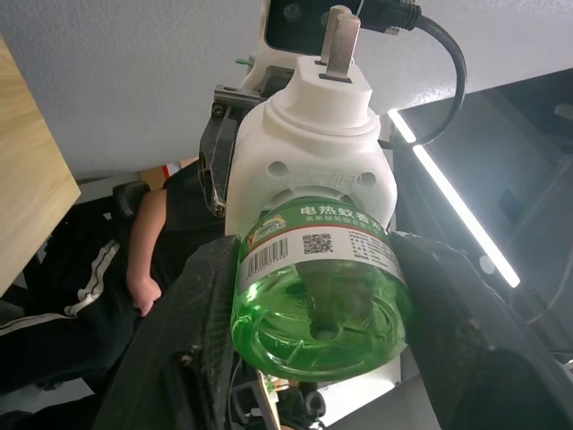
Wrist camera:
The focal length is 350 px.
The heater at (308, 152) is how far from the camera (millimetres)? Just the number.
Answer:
99
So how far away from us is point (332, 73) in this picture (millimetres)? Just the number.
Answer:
106
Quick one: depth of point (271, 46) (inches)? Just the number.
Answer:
7.1
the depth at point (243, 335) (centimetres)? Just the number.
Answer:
7.8
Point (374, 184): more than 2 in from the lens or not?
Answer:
Yes
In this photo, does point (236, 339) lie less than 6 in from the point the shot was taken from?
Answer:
Yes
